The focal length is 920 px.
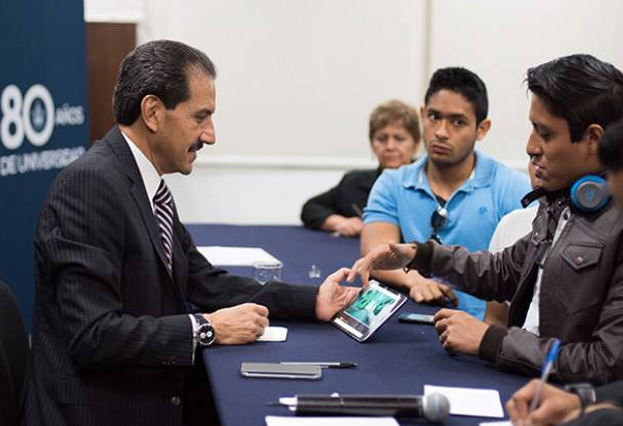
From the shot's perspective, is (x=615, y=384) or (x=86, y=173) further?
(x=86, y=173)

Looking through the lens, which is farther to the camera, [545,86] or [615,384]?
[545,86]

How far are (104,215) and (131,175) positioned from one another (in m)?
0.19

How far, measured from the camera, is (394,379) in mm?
2101

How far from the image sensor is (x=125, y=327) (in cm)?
221

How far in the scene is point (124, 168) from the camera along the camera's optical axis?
95.5 inches

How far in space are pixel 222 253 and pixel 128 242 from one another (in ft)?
5.04

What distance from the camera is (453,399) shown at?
1938 millimetres

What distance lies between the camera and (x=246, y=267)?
11.8ft

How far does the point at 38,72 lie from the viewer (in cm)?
481

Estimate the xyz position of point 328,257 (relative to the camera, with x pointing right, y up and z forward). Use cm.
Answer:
(7, -19, 398)

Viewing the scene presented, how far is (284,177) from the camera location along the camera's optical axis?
271 inches

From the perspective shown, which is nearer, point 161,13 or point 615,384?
point 615,384

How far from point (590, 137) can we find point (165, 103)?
1112 mm

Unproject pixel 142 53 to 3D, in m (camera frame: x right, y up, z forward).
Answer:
(-0.46, 0.43, 2.48)

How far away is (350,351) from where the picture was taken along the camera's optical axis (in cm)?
236

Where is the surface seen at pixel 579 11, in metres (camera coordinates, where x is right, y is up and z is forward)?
(1.79, 1.35, 6.15)

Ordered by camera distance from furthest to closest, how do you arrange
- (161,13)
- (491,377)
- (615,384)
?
(161,13), (491,377), (615,384)

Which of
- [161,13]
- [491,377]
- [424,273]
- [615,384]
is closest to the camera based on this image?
[615,384]

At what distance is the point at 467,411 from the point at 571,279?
0.42m

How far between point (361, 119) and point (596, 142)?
4750mm

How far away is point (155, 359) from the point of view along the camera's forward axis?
2.26m

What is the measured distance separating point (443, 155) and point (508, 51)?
9.90 feet
